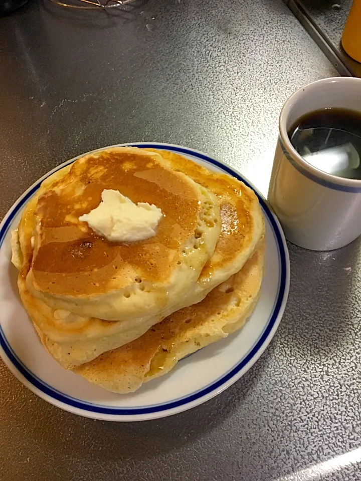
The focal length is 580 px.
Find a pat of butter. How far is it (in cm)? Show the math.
Position in the image: (123, 218)
Opposite edges: (81, 215), (158, 222)
Span in the image = √((158 - 81)² + (222 - 215)²) = 77 px
Physical span ≈ 4.8 cm
Depth = focal length · physical span / span in the image = 580 · 4.8 / 77 = 36.2 cm
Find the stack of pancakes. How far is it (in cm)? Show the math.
Position in the image: (140, 277)
Opposite edges: (27, 311), (260, 215)
Span in the image = √((260 - 27)² + (311 - 215)²) = 252 px
Physical span ≈ 16.2 cm
Depth = focal length · physical span / span in the image = 580 · 16.2 / 252 = 37.3 cm
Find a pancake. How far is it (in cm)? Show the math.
Position in the image: (210, 275)
Opposite edges: (52, 353), (256, 201)
Span in the image = √((256 - 52)² + (353 - 201)²) = 254 px
Physical span ≈ 16.4 cm
Depth = focal length · physical span / span in the image = 580 · 16.4 / 254 = 37.4 cm
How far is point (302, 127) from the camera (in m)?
0.426
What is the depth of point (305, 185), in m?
0.397
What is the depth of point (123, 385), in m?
0.369
